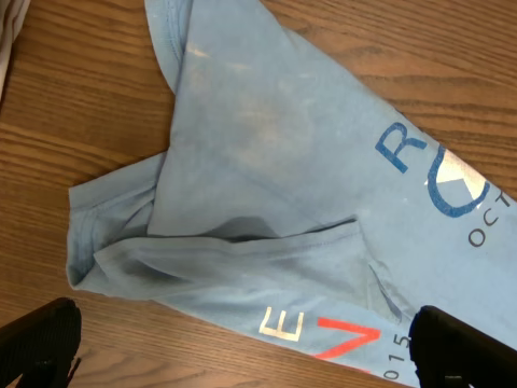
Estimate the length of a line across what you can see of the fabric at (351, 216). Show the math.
True size ≈ 20.5 cm
Edges: (311, 354), (384, 103)
Size in pixels = sqrt((384 - 311)^2 + (354 - 103)^2) = 261 px
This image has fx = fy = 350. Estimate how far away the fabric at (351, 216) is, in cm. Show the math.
Distance from the camera = focal length * true size / size in pixels = 350 * 20.5 / 261 = 27.5 cm
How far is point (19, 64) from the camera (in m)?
0.24
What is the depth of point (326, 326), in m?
0.28
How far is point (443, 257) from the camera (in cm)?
27.5
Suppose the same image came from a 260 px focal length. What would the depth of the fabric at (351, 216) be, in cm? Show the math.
Distance from the camera = focal length * true size / size in pixels = 260 * 20.5 / 261 = 20.4 cm
